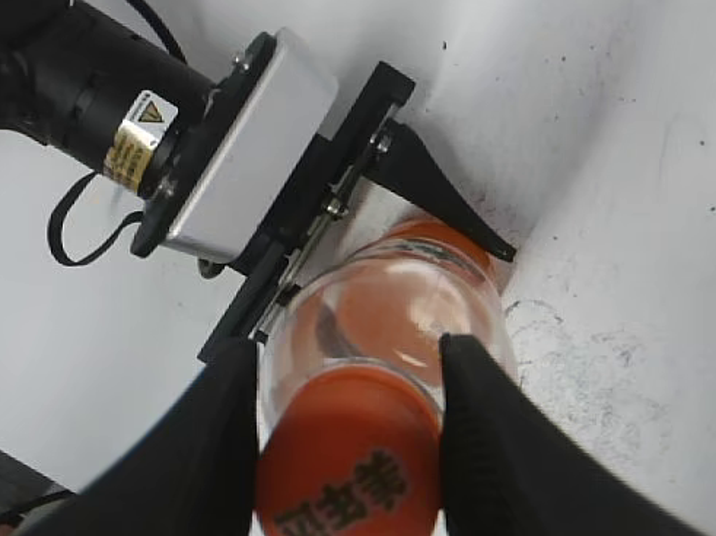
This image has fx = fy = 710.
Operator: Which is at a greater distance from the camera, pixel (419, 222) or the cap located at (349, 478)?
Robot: pixel (419, 222)
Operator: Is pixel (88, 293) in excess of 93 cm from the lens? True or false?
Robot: false
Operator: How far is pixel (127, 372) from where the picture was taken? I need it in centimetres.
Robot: 38.8 cm
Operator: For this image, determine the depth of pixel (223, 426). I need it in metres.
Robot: 0.090 m
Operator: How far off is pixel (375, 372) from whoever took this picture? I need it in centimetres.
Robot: 11.6 cm
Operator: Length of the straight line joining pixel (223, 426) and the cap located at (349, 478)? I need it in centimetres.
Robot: 2.6 cm
